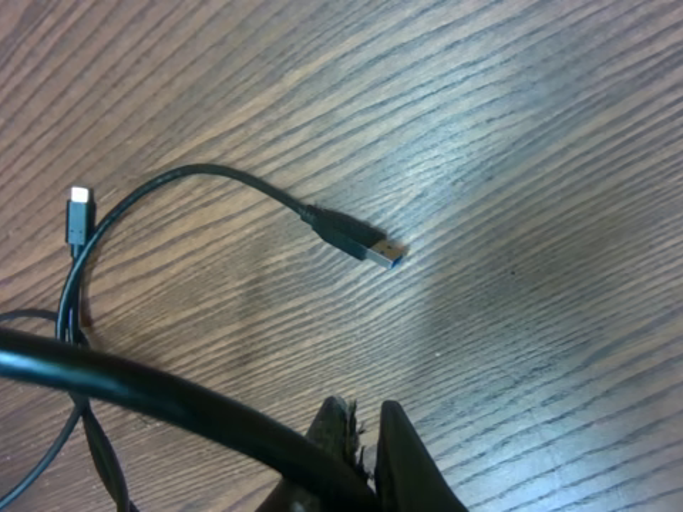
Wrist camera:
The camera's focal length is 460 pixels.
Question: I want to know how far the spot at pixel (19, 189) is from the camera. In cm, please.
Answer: Close to 26.0 cm.

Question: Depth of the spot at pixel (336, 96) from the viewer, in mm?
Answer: Depth: 202 mm.

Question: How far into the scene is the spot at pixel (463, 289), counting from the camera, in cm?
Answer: Its depth is about 19.8 cm.

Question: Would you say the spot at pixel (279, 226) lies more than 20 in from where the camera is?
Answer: No

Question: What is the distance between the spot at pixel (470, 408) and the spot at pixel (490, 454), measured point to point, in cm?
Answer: ~2.3 cm

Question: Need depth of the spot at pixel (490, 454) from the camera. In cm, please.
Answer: Estimated at 20.6 cm.

